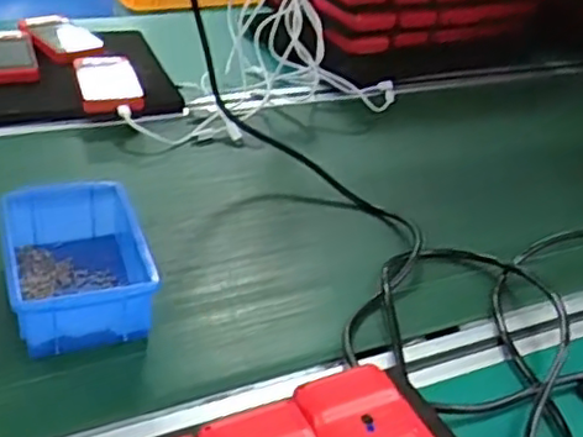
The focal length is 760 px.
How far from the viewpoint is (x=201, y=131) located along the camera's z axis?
85.7 centimetres

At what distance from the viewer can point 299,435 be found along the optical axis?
42.4 centimetres

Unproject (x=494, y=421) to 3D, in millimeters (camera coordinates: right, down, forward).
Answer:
(146, 146, 541)

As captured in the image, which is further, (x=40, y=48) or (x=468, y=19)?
(x=468, y=19)

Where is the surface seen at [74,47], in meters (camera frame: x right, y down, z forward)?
(-0.273, -0.215, 0.960)

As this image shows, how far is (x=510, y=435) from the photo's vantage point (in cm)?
52.4

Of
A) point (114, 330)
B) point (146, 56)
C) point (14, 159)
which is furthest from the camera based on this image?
point (146, 56)

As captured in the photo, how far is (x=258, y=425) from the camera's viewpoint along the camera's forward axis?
1.394ft

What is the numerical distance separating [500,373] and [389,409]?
0.175 meters

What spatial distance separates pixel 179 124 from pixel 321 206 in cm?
23.0

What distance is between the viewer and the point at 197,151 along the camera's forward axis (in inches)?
33.08

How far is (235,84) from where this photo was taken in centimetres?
95.1

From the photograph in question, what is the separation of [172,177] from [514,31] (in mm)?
709

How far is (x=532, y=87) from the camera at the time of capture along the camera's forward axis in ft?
3.803

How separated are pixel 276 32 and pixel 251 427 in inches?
25.00

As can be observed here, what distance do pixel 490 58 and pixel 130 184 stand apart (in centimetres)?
69.9

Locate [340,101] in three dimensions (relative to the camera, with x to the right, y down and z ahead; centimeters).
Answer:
(6.3, -15.0, 97.2)

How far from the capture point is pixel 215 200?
790mm

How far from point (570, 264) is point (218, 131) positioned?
1.340 ft

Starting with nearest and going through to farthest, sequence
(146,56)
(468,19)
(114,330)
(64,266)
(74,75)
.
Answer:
(114,330) < (64,266) < (74,75) < (146,56) < (468,19)

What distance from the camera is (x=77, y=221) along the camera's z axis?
25.41 inches

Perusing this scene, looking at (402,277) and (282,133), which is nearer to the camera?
(402,277)

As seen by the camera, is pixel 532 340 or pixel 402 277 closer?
pixel 532 340
